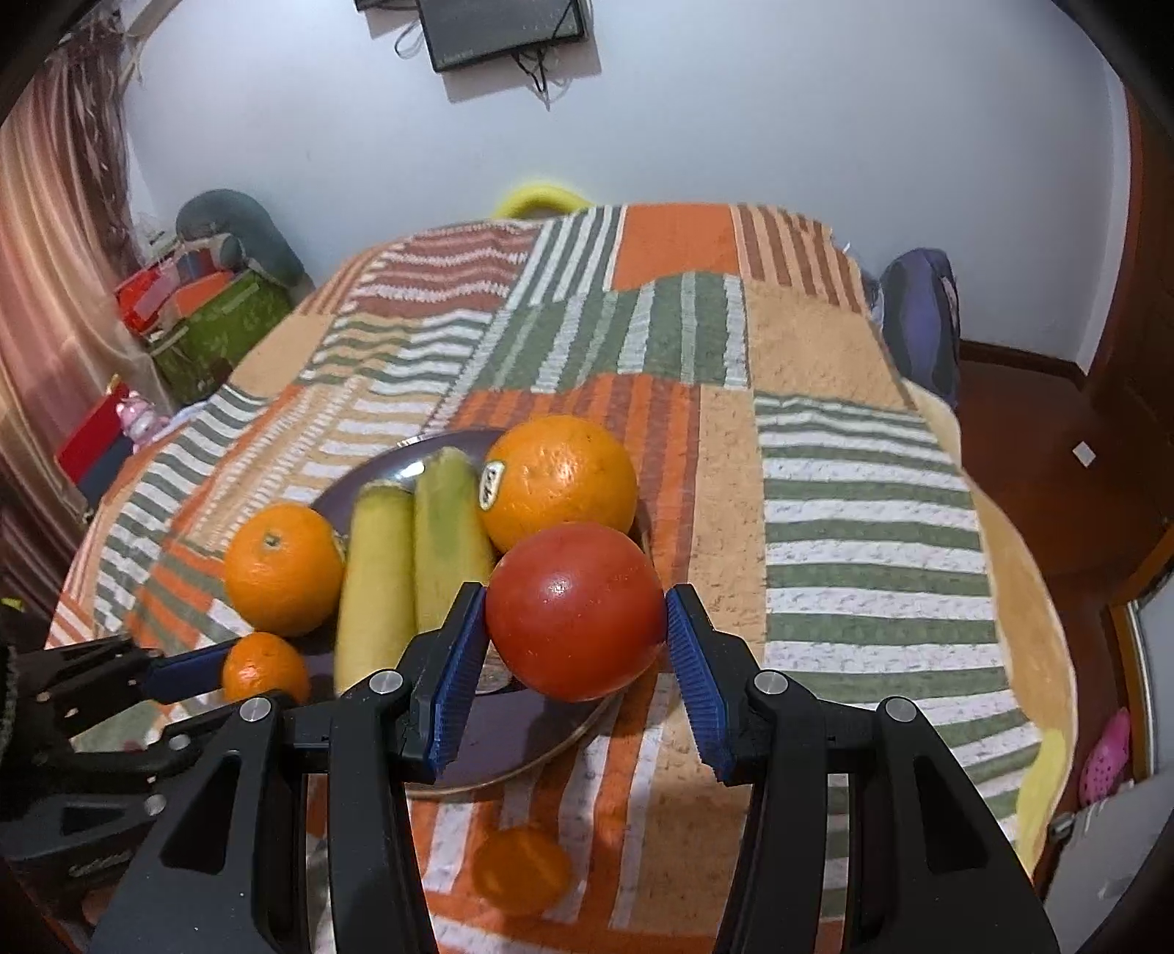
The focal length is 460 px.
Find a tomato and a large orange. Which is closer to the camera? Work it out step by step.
Tomato: pixel (572, 601), depth ≈ 10.1 cm
Large orange: pixel (556, 468), depth ≈ 16.9 cm
Compare the depths: 10.1 < 16.9
Answer: tomato
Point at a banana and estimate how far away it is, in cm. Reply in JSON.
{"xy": [376, 610], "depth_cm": 16.2}
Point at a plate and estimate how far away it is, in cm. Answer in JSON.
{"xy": [515, 730], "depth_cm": 14.6}
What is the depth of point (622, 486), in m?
0.17
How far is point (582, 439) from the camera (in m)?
0.17
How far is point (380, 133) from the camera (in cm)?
91.6
